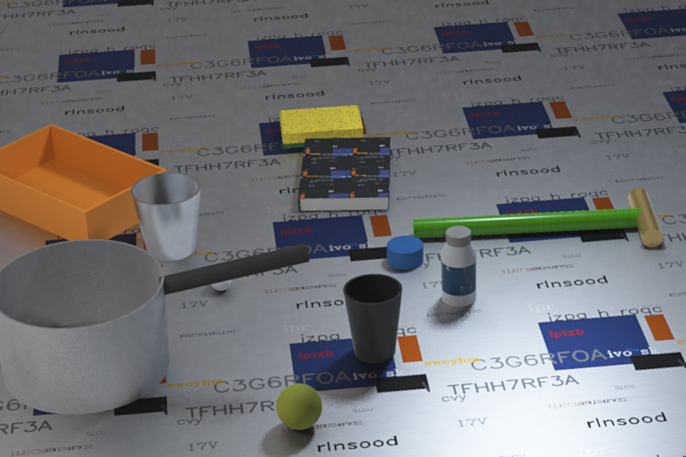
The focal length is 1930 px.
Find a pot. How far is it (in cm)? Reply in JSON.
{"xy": [94, 297], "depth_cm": 232.0}
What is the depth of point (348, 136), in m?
2.725
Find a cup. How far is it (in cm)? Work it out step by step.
Position in the image: (168, 213)
Endpoints: (165, 172), (165, 260)
Apparent size = 260 - 172 = 88 px
Physical size ≈ 11.7 cm
Distance = focal length · physical size / apparent size = 1930 · 11.7 / 88 = 256.6 cm
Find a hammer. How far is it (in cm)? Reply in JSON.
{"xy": [554, 221], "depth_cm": 247.5}
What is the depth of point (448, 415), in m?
2.142
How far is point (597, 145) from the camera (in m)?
2.699
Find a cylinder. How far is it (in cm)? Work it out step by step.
Position in the image: (404, 252)
Endpoints: (386, 252), (423, 252)
Apparent size = 423 - 386 = 37 px
Physical size ≈ 4.6 cm
Distance = focal length · physical size / apparent size = 1930 · 4.6 / 37 = 239.9 cm
